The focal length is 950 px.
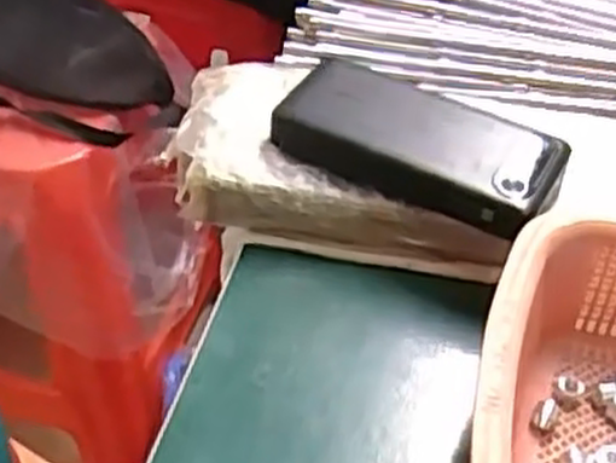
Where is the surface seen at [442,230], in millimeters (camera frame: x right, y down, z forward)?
(73, -1, 513)

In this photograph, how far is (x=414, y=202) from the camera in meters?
0.507

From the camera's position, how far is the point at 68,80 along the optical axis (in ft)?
3.414

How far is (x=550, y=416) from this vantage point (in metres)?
0.448

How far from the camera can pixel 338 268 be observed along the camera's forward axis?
1.730ft

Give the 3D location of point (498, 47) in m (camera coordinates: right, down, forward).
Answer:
(0.121, -0.117, 0.595)

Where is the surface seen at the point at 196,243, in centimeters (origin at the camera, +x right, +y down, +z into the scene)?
(-14.1, 1.4, 121.2)

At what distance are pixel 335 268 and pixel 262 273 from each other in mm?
40

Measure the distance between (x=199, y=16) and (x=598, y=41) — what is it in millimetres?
683

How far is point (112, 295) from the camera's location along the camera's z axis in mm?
1051

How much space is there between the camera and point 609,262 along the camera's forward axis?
0.458 m

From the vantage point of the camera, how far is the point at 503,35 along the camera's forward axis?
1.965ft

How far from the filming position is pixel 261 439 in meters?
0.447

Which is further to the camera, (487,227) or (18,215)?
(18,215)

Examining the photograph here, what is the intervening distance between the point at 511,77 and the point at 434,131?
10.0cm

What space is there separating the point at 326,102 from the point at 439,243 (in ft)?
0.328

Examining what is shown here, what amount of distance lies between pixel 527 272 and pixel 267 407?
139 millimetres

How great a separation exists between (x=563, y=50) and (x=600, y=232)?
0.598ft

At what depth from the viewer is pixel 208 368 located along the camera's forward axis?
1.529 ft
